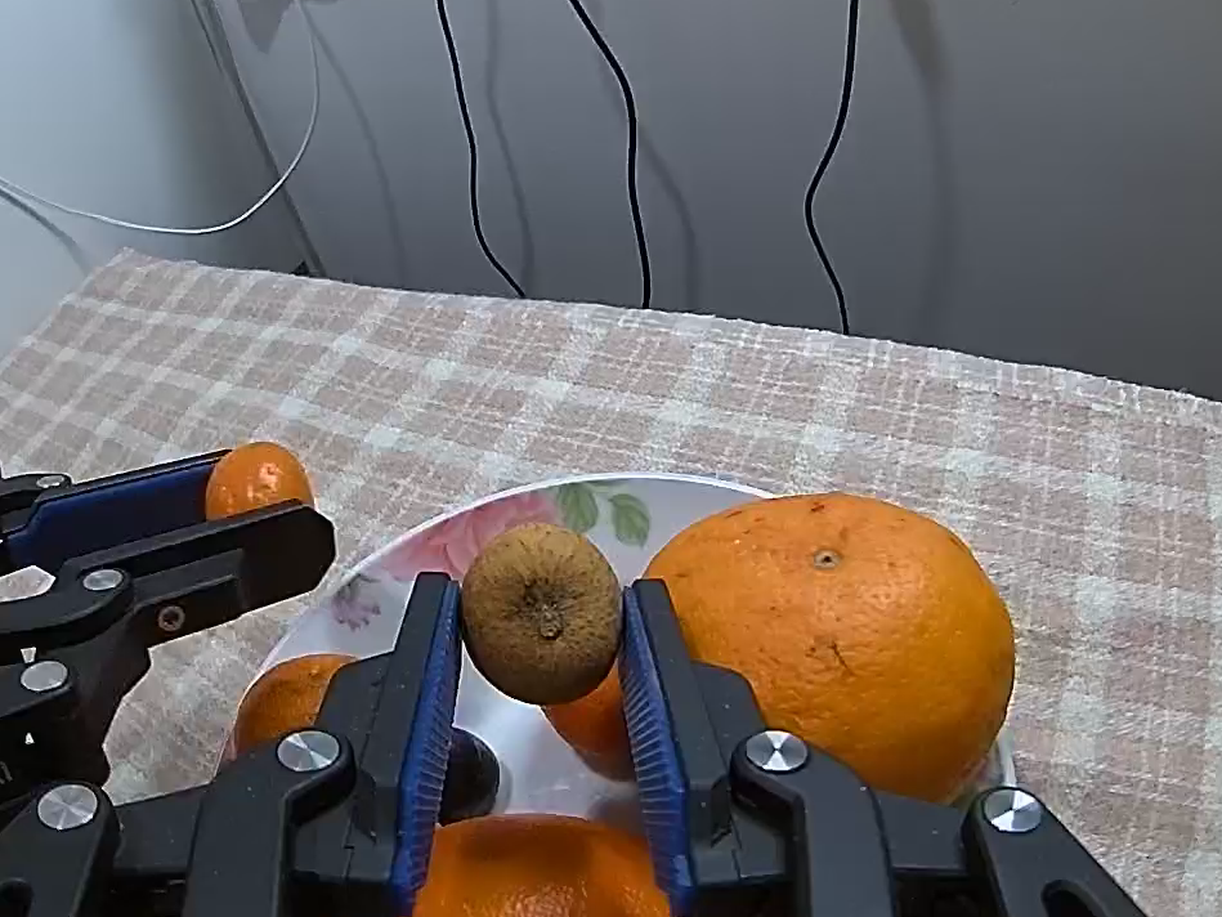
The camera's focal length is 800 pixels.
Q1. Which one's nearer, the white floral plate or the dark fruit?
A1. dark fruit

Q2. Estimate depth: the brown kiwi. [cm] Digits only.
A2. 10.9

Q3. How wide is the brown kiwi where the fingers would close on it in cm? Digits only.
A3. 2.3

